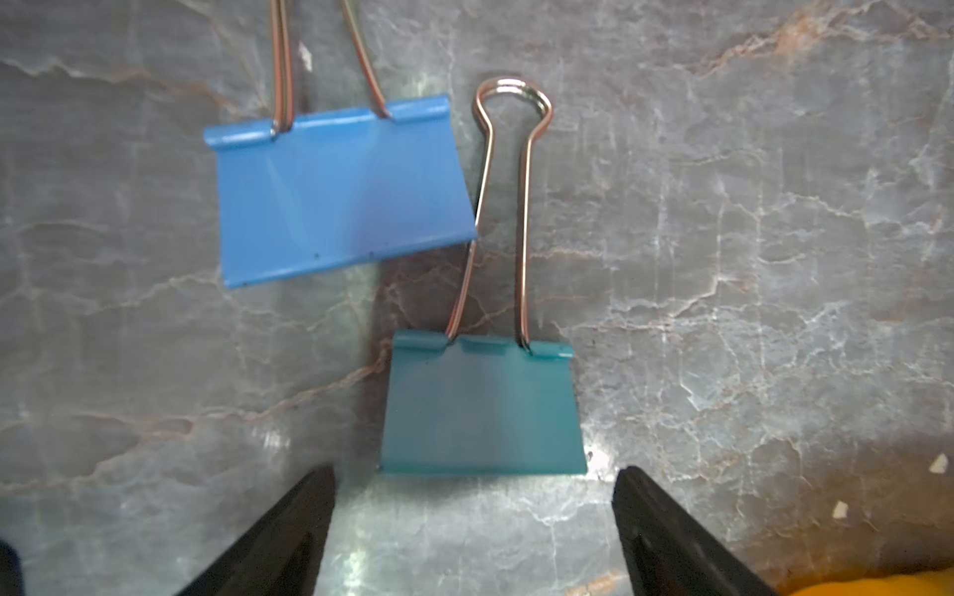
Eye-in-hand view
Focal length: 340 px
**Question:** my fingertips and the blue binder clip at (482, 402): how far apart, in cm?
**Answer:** 2.6 centimeters

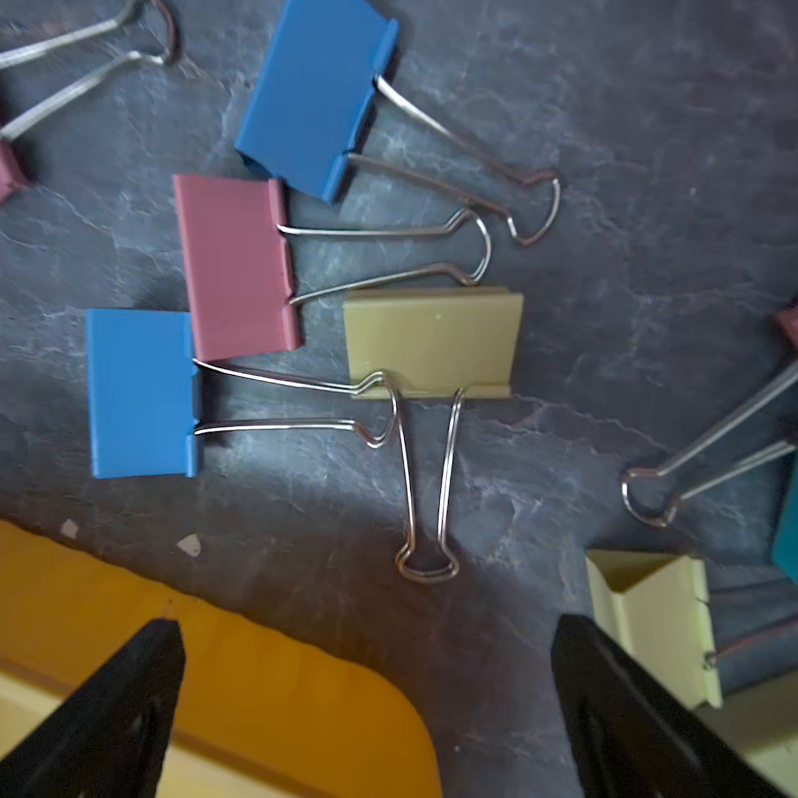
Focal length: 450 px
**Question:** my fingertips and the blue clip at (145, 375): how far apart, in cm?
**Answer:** 10.6 centimeters

